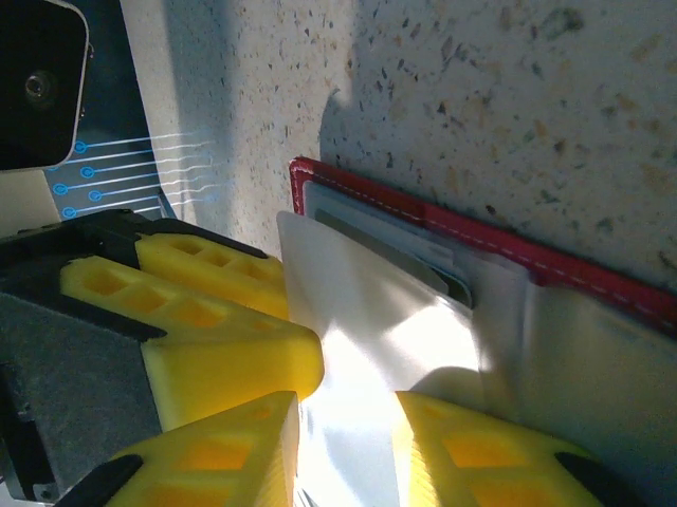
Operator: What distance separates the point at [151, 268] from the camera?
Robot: ~0.118 m
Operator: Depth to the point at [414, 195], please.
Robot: ~0.088 m
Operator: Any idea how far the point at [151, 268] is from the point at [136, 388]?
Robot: ~0.045 m
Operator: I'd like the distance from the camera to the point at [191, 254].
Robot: ~0.125 m
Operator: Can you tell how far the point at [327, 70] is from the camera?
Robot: ~0.107 m
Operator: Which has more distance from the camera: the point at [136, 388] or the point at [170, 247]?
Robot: The point at [170, 247]
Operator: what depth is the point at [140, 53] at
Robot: ~0.416 m
